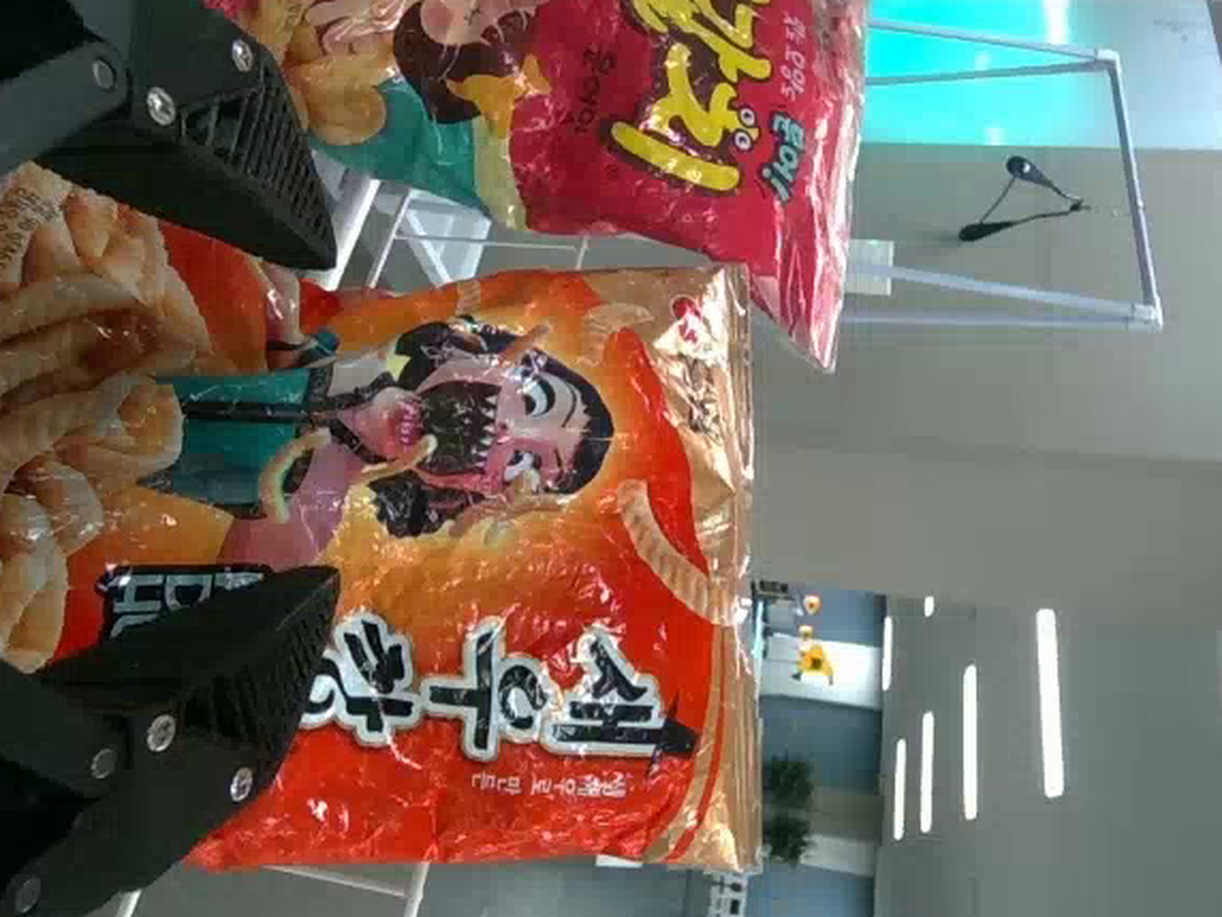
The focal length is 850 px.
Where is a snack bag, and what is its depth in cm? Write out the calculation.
Location: (513, 452)
Edge pixels: (72, 579), (745, 568)
Size in pixels = √((745 - 72)² + (579 - 568)²) = 673 px
Actual size ≈ 15.5 cm
Distance from the camera = focal length · actual size / size in pixels = 850 · 15.5 / 673 = 19.6 cm
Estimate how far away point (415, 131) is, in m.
0.258
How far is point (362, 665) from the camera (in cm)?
19.6
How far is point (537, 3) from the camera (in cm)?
25.5
